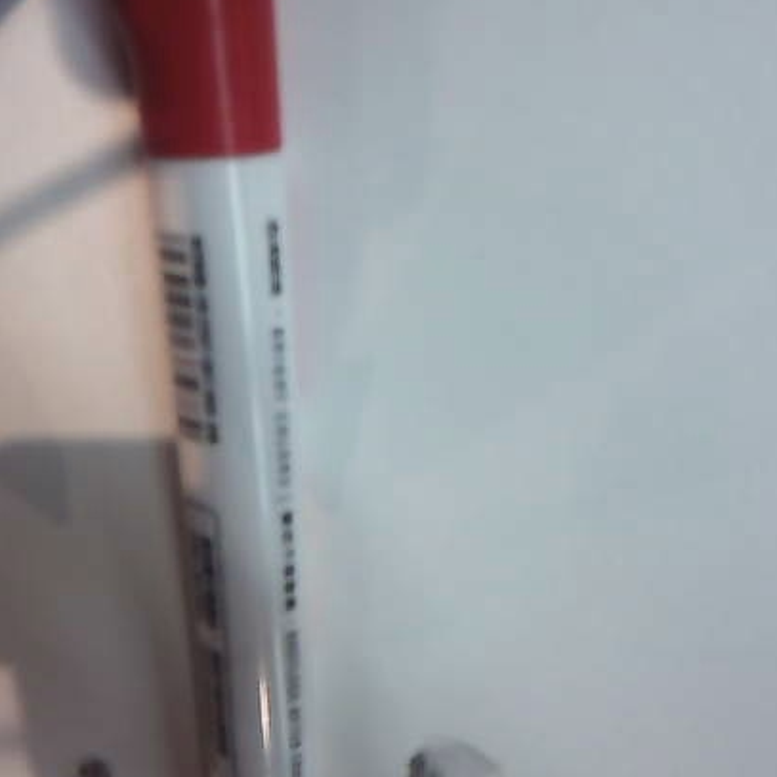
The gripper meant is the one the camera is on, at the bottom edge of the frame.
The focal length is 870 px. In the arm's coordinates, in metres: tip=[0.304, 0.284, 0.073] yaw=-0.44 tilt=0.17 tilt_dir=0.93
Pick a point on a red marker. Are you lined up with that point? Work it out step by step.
Red marker: at (239, 449)
Where the gripper would land: (275, 629)
Gap right in the image ≈ -0.005 m
Gap up in the image ≈ 0.027 m
Image right, in the arm's axes = (cos(yaw), sin(yaw)) = (cos(-0.44), sin(-0.44)) = (0.905, -0.426)
Image up, in the arm's axes = (-sin(yaw), cos(yaw)) = (0.426, 0.905)
Move = gap right × image right + gap up × image up = -0.005 × (0.905, -0.426) + 0.027 × (0.426, 0.905) = (0.007, 0.027) m
Goal = tip + move = (0.304, 0.284) + (0.007, 0.027) = (0.311, 0.311) m
Length of the move = √(0.007² + 0.027²) = 0.028 m
Lined up (within 0.02 m)? 0.028 ≥ 0.02, so no
